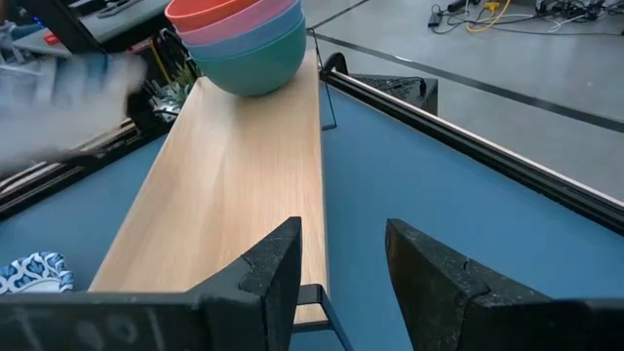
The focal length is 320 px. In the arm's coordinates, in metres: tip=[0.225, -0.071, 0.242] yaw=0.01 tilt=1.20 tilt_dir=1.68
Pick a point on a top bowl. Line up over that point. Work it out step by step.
Top bowl: pixel (202, 15)
Where the gripper would land: below the picture
Gap right in the picture ≈ -0.122 m
Gap up in the picture ≈ 0.277 m
Picture right, in the arm's axes = (cos(yaw), sin(yaw)) = (cos(0.01), sin(0.01)) = (1.000, 0.010)
Picture up, in the arm's axes = (-sin(yaw), cos(yaw)) = (-0.010, 1.000)
Move = gap right * picture right + gap up * picture up = -0.122 * (1.000, 0.010) + 0.277 * (-0.010, 1.000) = (-0.125, 0.276) m
New position = tip + move = (0.225, -0.071) + (-0.125, 0.276) = (0.100, 0.205) m
Distance to move = sqrt((-0.125)^2 + 0.276^2) = 0.303 m
Lined up before moving (within 0.02 m)? 0.303 >= 0.02, so no
